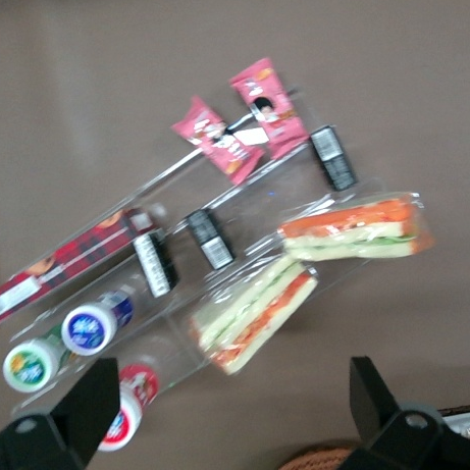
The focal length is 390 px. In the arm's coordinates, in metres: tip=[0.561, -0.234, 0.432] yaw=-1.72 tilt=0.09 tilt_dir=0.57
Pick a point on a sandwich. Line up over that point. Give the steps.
Sandwich: at (233, 324)
Where the gripper would land: (271, 258)
Gap right in the image ≈ -0.032 m
Gap up in the image ≈ -0.050 m
Image right, in the arm's axes = (cos(yaw), sin(yaw)) = (cos(-1.72), sin(-1.72)) = (-0.149, -0.989)
Image up, in the arm's axes = (-sin(yaw), cos(yaw)) = (0.989, -0.149)
Move = gap right · image right + gap up · image up = -0.032 · (-0.149, -0.989) + (-0.050) · (0.989, -0.149) = (-0.045, 0.039) m
Goal = tip + move = (0.561, -0.234) + (-0.045, 0.039) = (0.516, -0.195) m
Distance to move = √((-0.045)² + 0.039²) = 0.060 m
Lined up before moving (within 0.02 m)? 0.060 ≥ 0.02, so no
